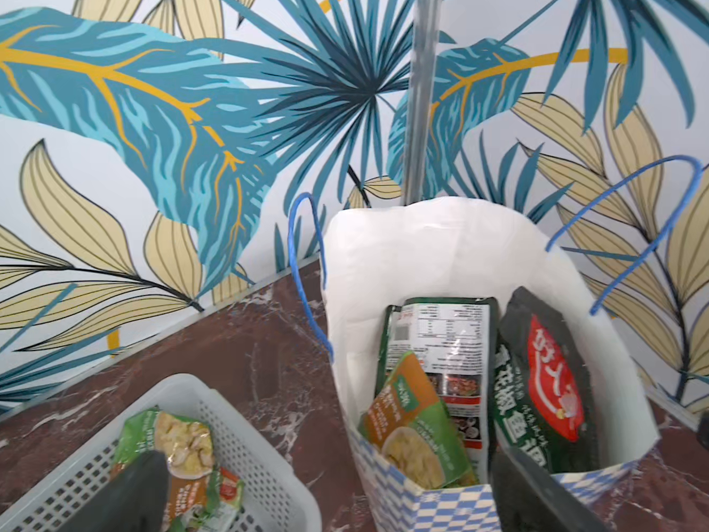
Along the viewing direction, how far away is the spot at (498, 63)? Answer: About 598 millimetres
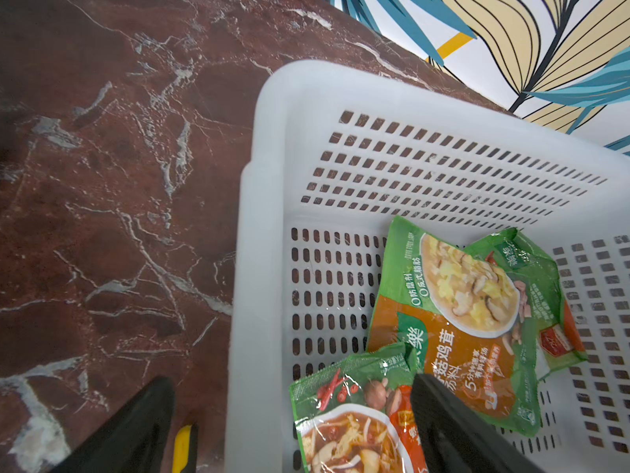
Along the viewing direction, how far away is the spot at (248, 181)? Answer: About 106 millimetres
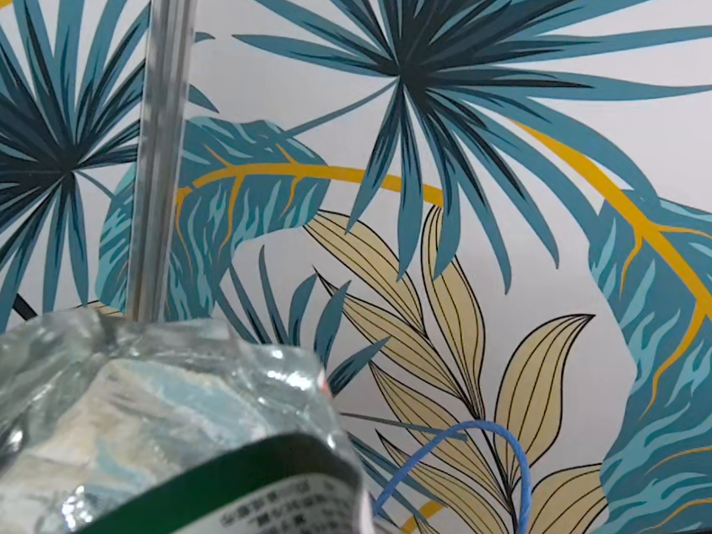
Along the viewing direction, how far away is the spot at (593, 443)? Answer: About 566 millimetres
